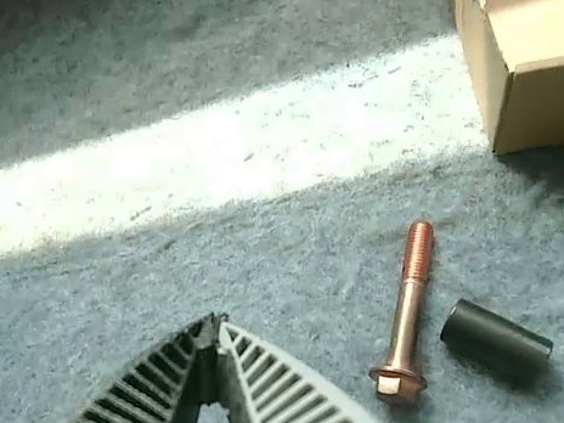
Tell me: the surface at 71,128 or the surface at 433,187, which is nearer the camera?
The surface at 433,187, by the look of it.
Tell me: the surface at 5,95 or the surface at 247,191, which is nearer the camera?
The surface at 247,191, by the look of it.
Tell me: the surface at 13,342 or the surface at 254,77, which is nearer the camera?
The surface at 13,342, by the look of it.
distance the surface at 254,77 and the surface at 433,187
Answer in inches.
That's roughly 4.7 in.
